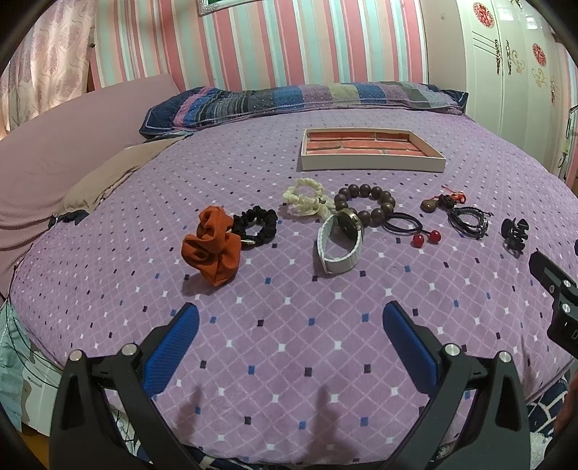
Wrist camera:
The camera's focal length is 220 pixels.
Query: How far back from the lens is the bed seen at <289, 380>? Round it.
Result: ~17 cm
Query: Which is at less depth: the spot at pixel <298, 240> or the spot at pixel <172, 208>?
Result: the spot at pixel <298, 240>
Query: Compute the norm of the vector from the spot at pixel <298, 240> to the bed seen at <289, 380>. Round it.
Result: ~17 cm
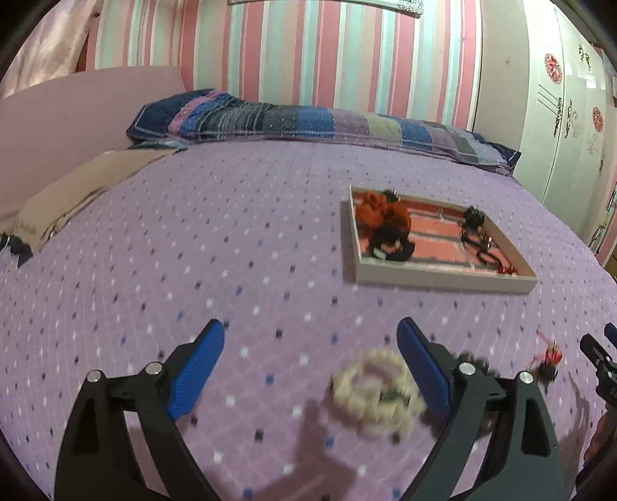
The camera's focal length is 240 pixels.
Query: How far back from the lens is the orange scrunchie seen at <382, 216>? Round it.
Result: ~35 cm
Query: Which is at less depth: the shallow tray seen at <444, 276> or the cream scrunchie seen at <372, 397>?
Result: the cream scrunchie
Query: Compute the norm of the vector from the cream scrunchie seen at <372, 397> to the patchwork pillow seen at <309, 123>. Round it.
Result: ~106 cm
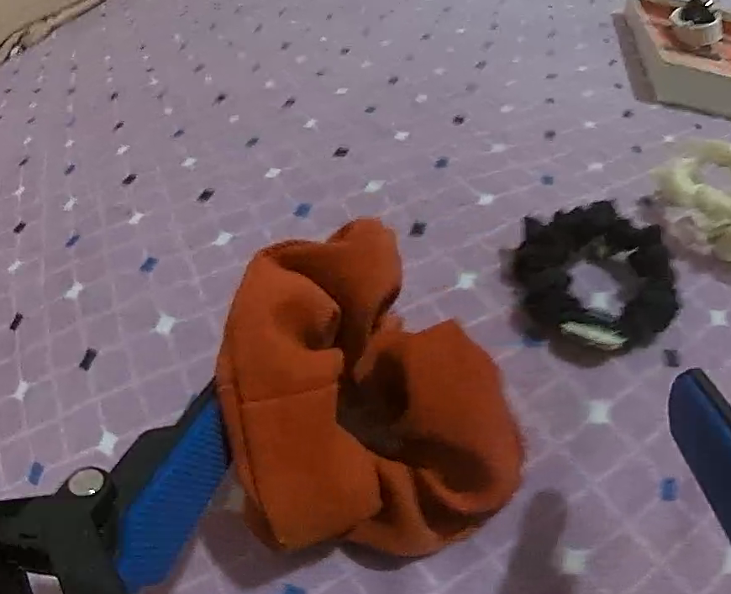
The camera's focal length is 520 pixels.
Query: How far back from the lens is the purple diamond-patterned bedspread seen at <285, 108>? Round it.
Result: ~31 cm
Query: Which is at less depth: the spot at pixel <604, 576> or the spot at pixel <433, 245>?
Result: the spot at pixel <604, 576>
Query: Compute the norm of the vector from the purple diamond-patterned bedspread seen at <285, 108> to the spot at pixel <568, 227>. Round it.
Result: ~20 cm
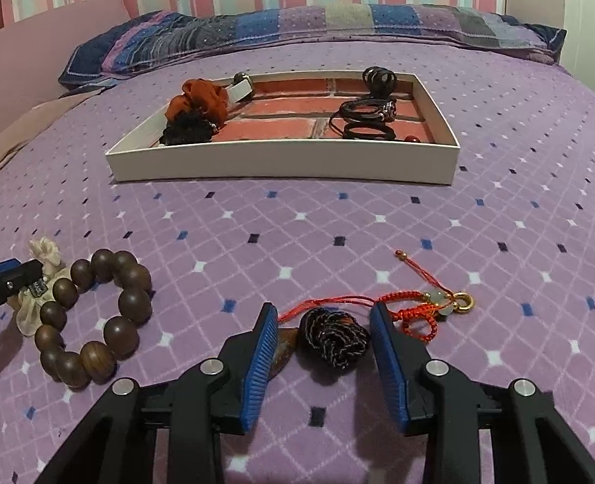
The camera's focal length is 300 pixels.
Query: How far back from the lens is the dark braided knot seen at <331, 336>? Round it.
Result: ~12 cm
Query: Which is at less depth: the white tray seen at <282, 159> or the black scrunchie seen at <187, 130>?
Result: the white tray
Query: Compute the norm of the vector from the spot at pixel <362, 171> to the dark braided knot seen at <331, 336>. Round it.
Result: ~15 cm
